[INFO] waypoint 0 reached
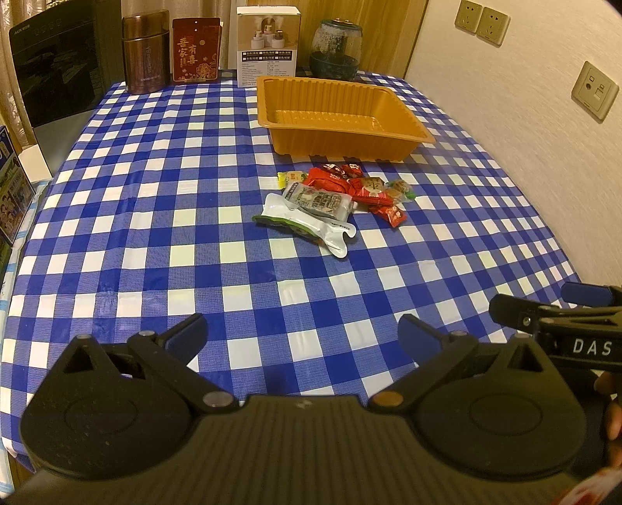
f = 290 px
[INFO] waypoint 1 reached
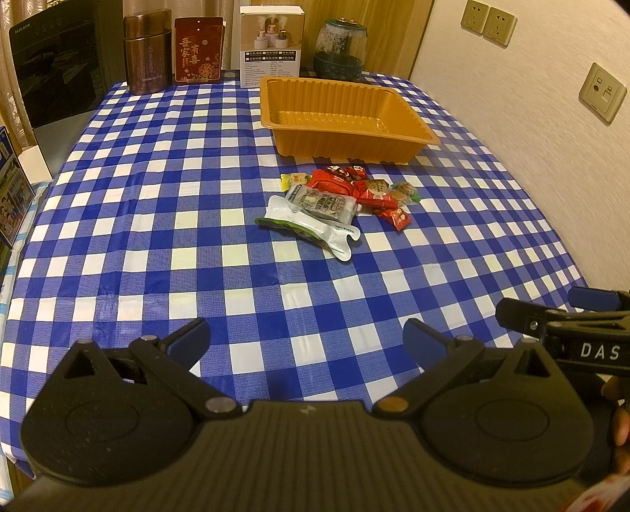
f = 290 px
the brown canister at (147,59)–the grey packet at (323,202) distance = 51.0 cm
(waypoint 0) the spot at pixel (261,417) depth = 5.4 cm
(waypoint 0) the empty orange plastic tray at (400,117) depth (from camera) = 46.9 cm
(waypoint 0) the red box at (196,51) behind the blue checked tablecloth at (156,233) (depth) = 19.9 cm
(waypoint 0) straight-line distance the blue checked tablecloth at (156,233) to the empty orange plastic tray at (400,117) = 44.2 cm
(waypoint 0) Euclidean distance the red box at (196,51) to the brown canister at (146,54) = 11.4 cm
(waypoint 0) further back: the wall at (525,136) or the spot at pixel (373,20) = the spot at pixel (373,20)
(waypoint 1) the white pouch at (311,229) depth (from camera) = 31.3 cm
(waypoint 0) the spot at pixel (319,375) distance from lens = 23.3 cm
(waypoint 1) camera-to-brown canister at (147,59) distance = 45.4 cm
